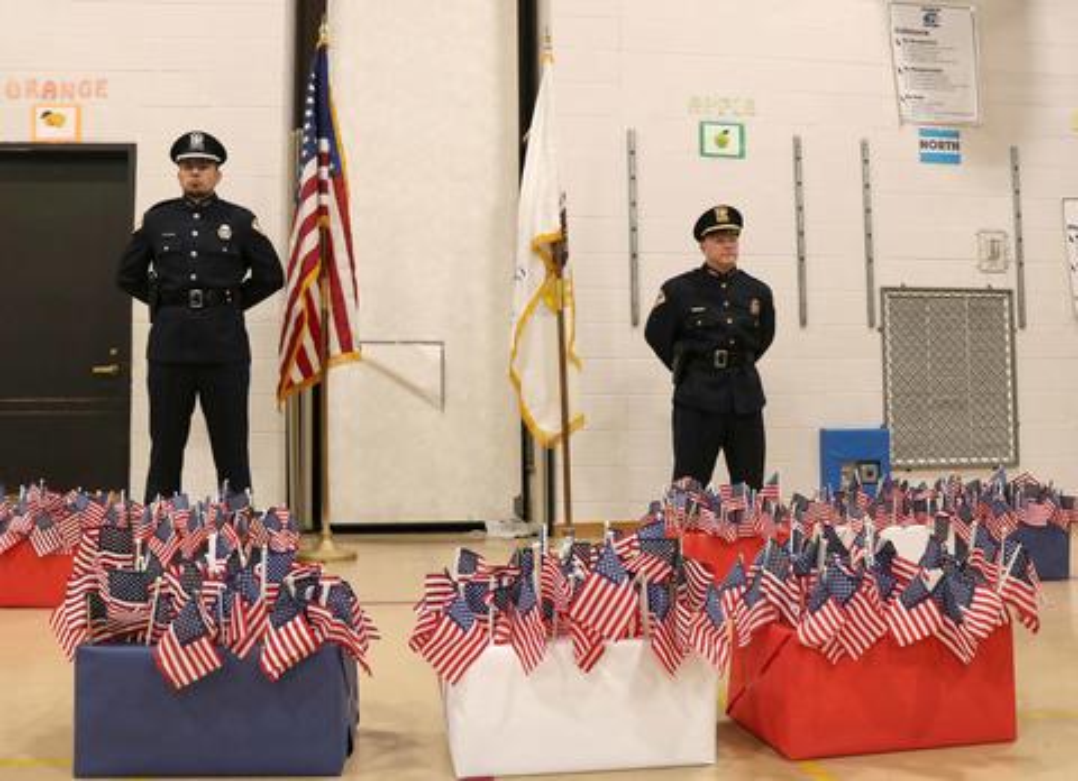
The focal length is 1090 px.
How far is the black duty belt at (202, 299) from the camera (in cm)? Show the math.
Opposite edges: (155, 298), (238, 298)
Actual span ≈ 32.6 cm
Apparent span = 238 - 155 = 83 px
Depth = focal length · actual span / apparent span = 1090 · 32.6 / 83 = 428.1 cm
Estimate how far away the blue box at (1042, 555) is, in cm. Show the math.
Opposite edges: (1048, 524), (1048, 581)
Actual span ≈ 19.4 cm
Apparent span = 581 - 524 = 57 px
Depth = focal length · actual span / apparent span = 1090 · 19.4 / 57 = 371.0 cm
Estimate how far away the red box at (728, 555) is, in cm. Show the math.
Opposite edges: (681, 537), (764, 544)
Actual span ≈ 25.7 cm
Apparent span = √((764 - 681)² + (544 - 537)²) = 83 px
Depth = focal length · actual span / apparent span = 1090 · 25.7 / 83 = 337.5 cm
